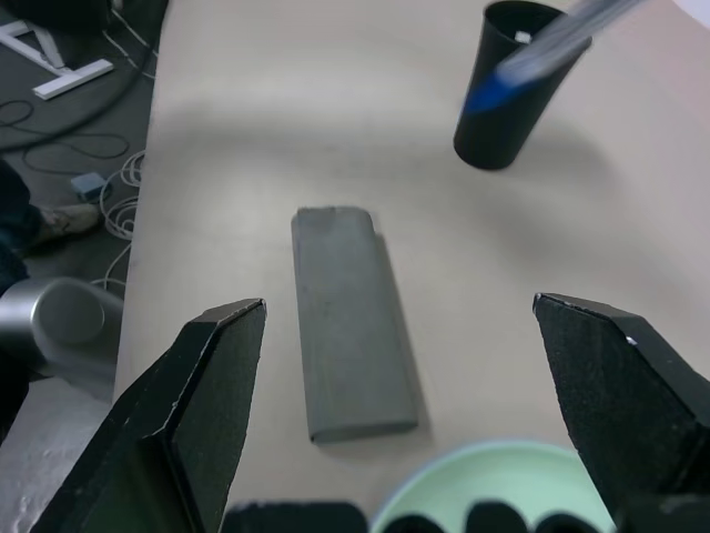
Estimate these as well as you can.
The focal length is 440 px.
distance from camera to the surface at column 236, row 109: 36.5 cm.
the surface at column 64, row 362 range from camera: 36.5 cm.
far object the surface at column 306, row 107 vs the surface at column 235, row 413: The surface at column 306, row 107.
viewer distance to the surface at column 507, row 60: 27.4 cm.
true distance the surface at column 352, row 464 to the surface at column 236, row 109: 29.0 cm.
